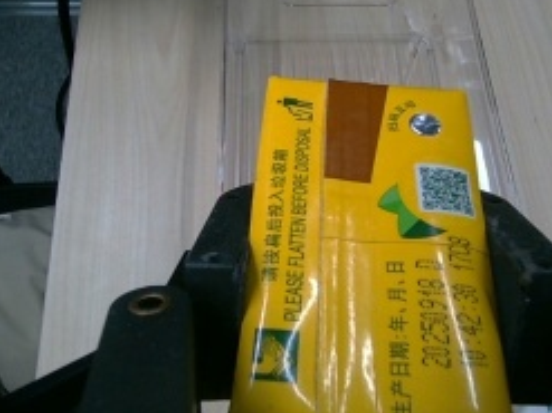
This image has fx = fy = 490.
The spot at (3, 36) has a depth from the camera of 117.0 cm.
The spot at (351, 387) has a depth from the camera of 7.1 cm.
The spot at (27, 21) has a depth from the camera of 118.5 cm.
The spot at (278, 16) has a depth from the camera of 38.5 cm.
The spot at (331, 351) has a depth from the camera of 7.3 cm.
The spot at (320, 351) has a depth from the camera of 7.4 cm.
